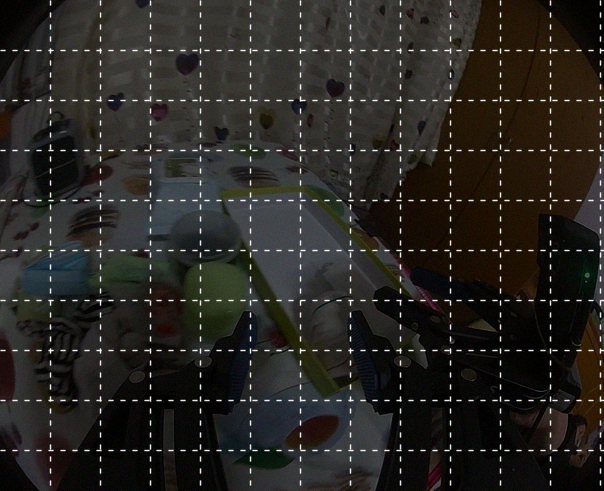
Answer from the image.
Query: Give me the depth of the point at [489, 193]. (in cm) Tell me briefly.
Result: Maybe 63.6 cm.
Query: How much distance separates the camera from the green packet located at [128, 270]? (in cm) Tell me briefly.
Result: 18.0 cm from the camera.
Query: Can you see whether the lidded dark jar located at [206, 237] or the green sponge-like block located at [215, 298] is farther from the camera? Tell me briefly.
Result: The farther one is the lidded dark jar.
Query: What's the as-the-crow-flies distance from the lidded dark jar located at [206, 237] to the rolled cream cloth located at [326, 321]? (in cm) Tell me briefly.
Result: About 13.0 cm.
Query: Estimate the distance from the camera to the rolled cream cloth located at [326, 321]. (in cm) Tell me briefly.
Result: 19.2 cm or so.
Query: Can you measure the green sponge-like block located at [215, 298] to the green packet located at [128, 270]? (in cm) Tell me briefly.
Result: Looks like 11.1 cm.
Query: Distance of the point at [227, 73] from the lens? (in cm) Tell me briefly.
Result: 42.1 cm.
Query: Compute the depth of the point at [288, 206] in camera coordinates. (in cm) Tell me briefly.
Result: Close to 37.8 cm.
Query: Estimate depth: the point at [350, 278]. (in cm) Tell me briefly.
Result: Close to 28.7 cm.
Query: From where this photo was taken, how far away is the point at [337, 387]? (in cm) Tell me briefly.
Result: Somewhere near 15.9 cm.
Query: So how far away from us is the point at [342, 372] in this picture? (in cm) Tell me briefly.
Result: Its depth is about 16.5 cm.
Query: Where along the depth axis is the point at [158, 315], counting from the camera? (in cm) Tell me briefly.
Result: It's roughly 16.3 cm from the lens.
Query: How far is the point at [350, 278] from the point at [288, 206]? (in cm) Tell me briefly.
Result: Roughly 16.6 cm in a straight line.
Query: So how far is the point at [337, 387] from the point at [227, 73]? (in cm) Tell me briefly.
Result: Roughly 64.7 cm.
